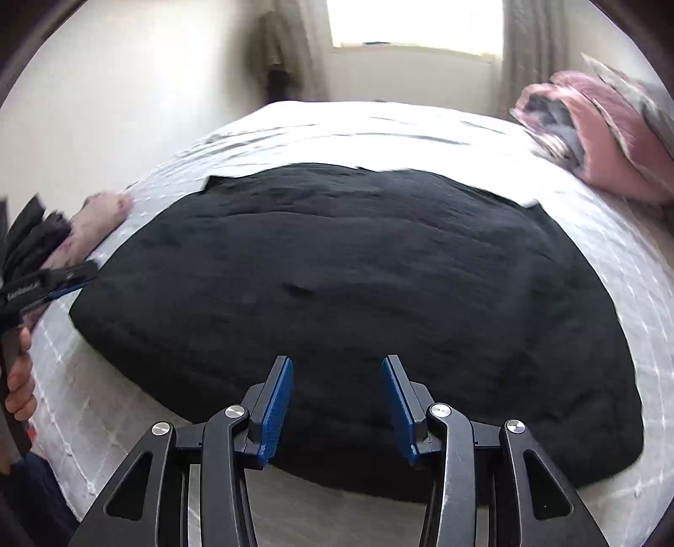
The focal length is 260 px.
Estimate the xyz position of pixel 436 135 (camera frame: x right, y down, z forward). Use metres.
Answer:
(0.270, -0.437, 0.575)

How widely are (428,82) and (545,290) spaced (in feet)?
7.226

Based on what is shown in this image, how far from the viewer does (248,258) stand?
25.3 centimetres

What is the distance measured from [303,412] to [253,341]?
67mm

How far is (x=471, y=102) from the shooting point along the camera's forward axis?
1440 mm

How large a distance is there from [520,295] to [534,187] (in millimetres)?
372

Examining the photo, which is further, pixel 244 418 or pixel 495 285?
pixel 495 285

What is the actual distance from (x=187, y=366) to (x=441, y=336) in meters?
0.194

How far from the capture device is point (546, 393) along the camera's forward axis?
0.406 ft

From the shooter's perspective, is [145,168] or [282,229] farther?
[145,168]

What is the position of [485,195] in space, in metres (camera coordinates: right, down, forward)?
(0.211, -0.143, 0.309)

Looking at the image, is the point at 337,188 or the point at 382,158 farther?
the point at 382,158

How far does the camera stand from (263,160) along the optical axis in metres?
0.515

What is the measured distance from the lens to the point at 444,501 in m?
0.039

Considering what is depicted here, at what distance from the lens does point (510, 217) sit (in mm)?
265

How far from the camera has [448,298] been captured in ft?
0.636

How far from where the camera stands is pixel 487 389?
0.138m
